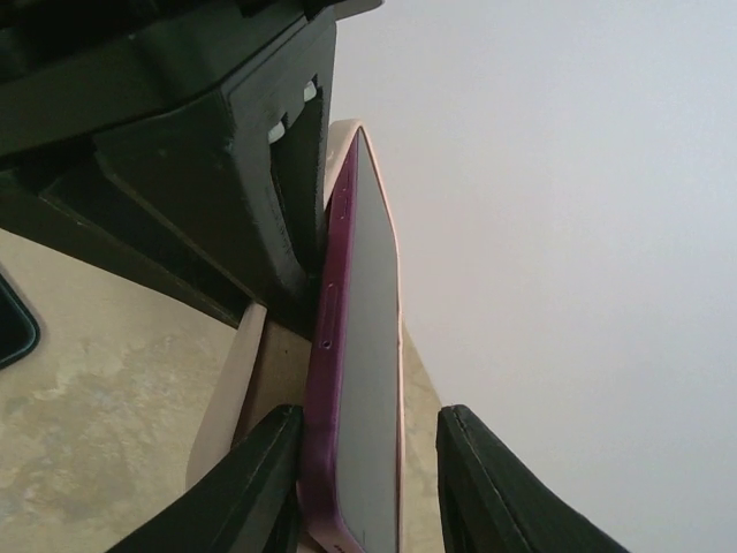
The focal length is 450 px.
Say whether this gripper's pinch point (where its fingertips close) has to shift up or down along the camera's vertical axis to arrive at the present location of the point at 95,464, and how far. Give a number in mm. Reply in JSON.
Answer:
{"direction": "down", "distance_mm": 73}

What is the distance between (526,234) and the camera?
484mm

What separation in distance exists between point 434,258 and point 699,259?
0.855ft

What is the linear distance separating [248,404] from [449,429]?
4.0 centimetres

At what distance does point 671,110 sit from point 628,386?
0.275 metres

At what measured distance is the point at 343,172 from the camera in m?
0.152

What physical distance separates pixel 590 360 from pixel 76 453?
0.465 metres

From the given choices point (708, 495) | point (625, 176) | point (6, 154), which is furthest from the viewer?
point (708, 495)

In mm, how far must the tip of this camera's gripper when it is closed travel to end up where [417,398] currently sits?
457

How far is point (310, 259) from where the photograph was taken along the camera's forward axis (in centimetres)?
12.1

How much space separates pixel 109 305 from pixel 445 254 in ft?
1.166

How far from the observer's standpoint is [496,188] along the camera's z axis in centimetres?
48.7

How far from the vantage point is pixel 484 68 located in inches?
18.27

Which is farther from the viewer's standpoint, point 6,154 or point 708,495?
point 708,495

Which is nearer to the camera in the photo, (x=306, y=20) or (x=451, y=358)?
(x=306, y=20)

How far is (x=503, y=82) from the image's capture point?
1.505ft

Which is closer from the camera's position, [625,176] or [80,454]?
[80,454]

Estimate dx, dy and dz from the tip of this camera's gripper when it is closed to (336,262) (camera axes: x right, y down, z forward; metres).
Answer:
(-0.009, -0.036, 0.020)

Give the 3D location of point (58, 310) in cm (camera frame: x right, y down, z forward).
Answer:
(-18.3, 2.1, 26.3)

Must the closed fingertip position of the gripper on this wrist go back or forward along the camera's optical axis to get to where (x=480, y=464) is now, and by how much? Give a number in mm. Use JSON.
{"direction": "back", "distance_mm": 29}

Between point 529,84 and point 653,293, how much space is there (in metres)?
0.241

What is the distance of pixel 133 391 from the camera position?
27.9 centimetres

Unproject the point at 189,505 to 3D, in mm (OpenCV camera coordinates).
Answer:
(-23, 29, 56)

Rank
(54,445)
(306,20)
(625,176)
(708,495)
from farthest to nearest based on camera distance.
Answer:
(708,495)
(625,176)
(54,445)
(306,20)

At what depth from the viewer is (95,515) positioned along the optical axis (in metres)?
0.239

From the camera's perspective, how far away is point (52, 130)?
61 millimetres

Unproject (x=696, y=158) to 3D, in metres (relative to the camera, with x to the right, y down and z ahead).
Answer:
(0.294, -0.104, 0.401)
